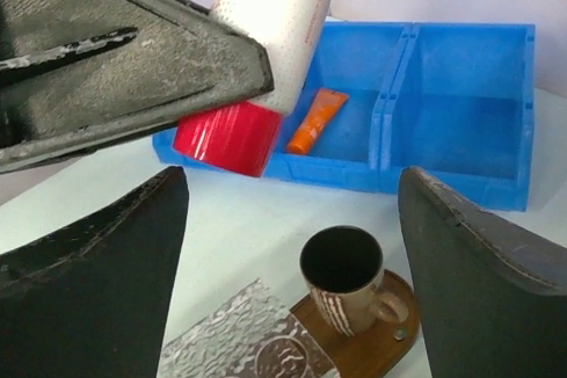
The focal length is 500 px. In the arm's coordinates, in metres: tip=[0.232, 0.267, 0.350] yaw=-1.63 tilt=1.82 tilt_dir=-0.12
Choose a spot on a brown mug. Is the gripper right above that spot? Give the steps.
Brown mug: pixel (341, 260)
Spot straight below the gripper: (290, 177)
Offset right in the picture: about -0.012 m (as if seen from straight overhead; perspective puts the point's pixel right of the landing spot)
Offset up in the picture: about 0.165 m (as if seen from straight overhead; perspective puts the point's pixel below the landing spot)
Picture right, in the arm's axes = (cos(yaw), sin(yaw)) = (cos(-1.63), sin(-1.63)) = (-0.059, -0.998)
Picture up, in the arm's axes = (-sin(yaw), cos(yaw)) = (0.998, -0.059)
Move = offset right * picture right + offset up * picture up = -0.012 * (-0.059, -0.998) + 0.165 * (0.998, -0.059) = (0.165, 0.002) m
New position = tip + move = (0.232, 0.267) + (0.165, 0.002) = (0.397, 0.269) m
Length of the move = sqrt(0.165^2 + 0.002^2) = 0.165 m
Lined up (within 0.02 m)? 0.165 >= 0.02, so no
